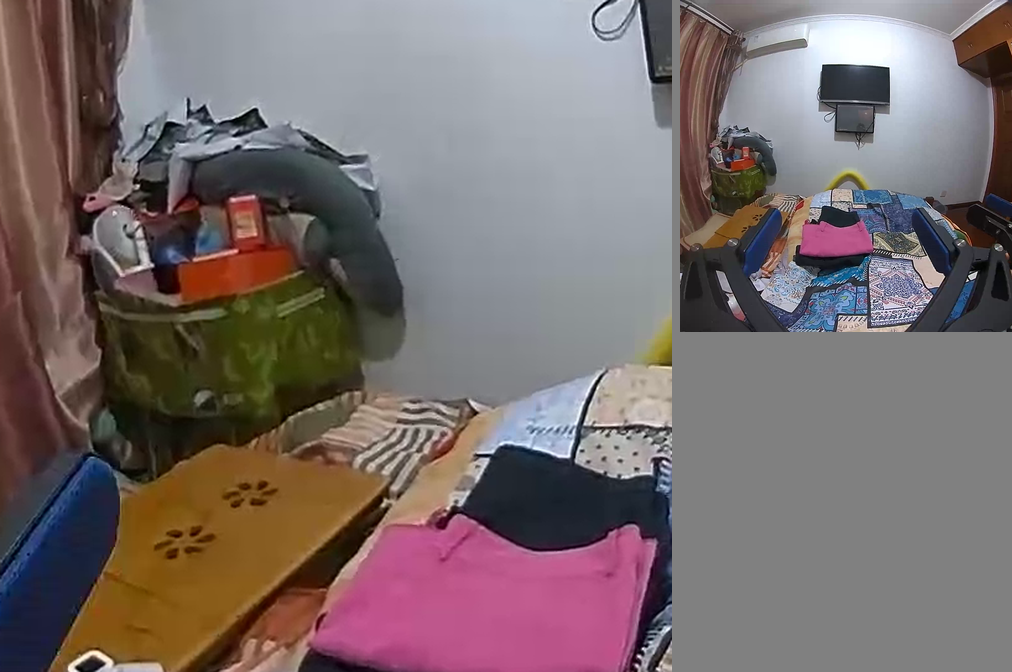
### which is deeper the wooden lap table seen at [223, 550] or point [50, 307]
Point [50, 307]

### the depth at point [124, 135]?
~2.26 metres

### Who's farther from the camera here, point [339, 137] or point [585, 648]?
Point [339, 137]

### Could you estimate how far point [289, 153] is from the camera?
~1.86 metres

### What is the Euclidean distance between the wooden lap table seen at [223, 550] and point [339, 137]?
~1.34 metres

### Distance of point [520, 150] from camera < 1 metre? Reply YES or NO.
NO

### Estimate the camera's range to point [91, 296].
~2.09 metres

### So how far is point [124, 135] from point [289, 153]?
~0.69 metres

